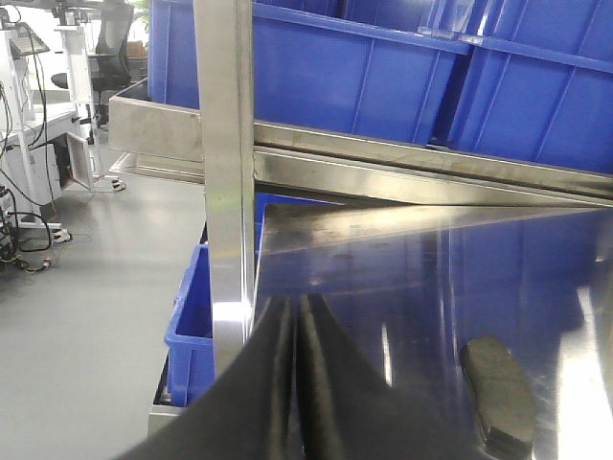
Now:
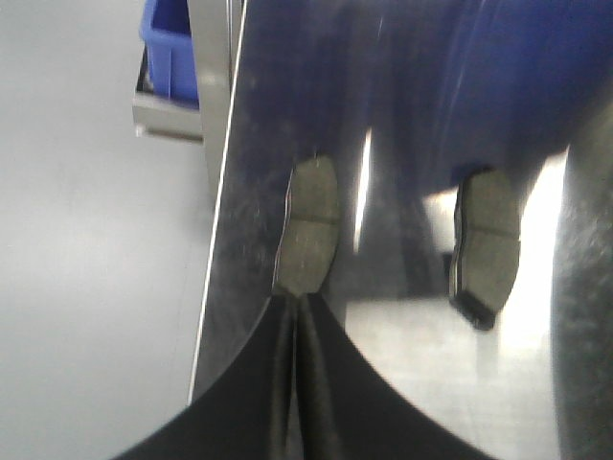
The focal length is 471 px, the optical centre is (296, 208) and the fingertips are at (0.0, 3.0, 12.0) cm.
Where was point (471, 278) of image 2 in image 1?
[492, 415]
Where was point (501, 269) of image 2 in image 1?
[518, 406]
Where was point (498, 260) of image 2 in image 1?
[512, 399]
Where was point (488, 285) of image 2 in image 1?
[509, 419]
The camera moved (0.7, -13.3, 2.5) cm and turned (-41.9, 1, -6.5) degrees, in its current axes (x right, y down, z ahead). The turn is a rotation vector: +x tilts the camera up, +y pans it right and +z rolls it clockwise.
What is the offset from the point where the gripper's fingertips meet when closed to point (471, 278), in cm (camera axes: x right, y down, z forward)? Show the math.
Match in image 1: (492, 415)
Lens distortion: small
With the camera's turn undone = (492, 415) rotated by (41.9, -1, 6.5) degrees = (469, 74)
Parallax in y = 74 - 278 = -204 px
Pixels from centre = 74 - 208 = -134 px
Depth = (focal length * move down - pixels from centre * move ahead) / parallax = (471 * (-13.3) - (-134) * 2.5) / (-204) = (-6264.3 - (-335)) / (-204) = -5929.3 / (-204) = 29.1 cm
Right of the camera = (x - centre x) * depth / focal length = (471 - 296) * 29.1 / 471 = 10.8 cm
Down from the camera = (y - centre y) * depth / focal length = (278 - 208) * 29.1 / 471 = 4.3 cm
From the fingertips = (right, down, depth) - fingertips = (10.8, 4.3, 29.1) - (0.0, 3.0, 12.0) = (10.8, 1.3, 17.1) cm
Between the fingers? no
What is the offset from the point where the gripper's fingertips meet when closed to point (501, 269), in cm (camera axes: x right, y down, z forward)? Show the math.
Match in image 1: (518, 406)
Lens distortion: small
With the camera's turn undone = (518, 406) rotated by (41.9, -1, 6.5) degrees = (496, 69)
Parallax in y = 69 - 269 = -200 px
Pixels from centre = 69 - 208 = -139 px
Depth = (focal length * move down - pixels from centre * move ahead) / parallax = (471 * (-13.3) - (-139) * 2.5) / (-200) = (-6264.3 - (-347.5)) / (-200) = -5916.8 / (-200) = 29.6 cm
Right of the camera: about 12.7 cm
Down from the camera: about 3.8 cm
From the fingertips = (right, down, depth) - fingertips = (12.7, 3.8, 29.6) - (0.0, 3.0, 12.0) = (12.7, 0.8, 17.6) cm
Between the fingers? no
